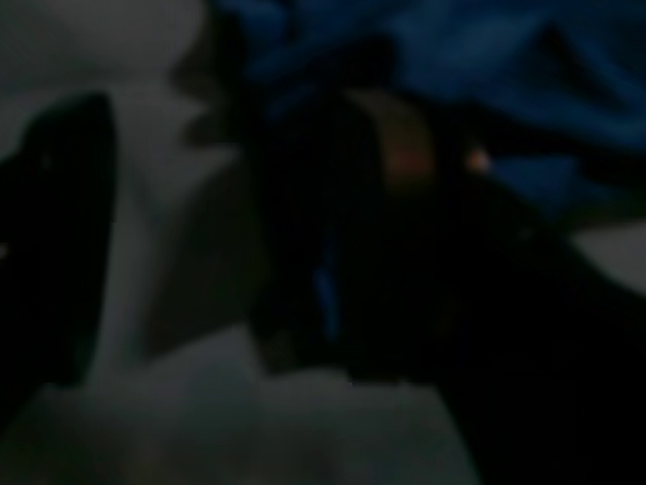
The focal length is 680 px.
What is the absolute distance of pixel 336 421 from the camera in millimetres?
172

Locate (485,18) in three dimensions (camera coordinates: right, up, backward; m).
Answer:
(0.040, 0.057, -0.173)

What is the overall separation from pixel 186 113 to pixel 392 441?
97 mm

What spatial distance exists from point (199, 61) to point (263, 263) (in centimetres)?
5.4

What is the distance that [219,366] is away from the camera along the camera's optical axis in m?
0.166

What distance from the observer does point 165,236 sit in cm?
16.4

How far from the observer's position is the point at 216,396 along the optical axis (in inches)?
6.50

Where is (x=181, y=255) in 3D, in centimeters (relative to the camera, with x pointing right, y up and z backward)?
(-3.5, -0.3, -16.5)

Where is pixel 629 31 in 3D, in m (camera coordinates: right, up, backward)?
(0.082, 0.057, -0.191)

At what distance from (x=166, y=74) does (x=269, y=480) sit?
0.103m

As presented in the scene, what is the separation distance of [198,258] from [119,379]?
3.4 cm

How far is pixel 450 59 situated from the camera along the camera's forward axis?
16.6cm

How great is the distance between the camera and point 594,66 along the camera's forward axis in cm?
18.3

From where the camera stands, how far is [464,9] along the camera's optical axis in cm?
17.1

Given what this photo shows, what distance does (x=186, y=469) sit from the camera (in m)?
0.162

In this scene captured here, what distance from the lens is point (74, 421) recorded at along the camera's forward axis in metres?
0.156

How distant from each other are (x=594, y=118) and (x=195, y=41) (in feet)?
0.344
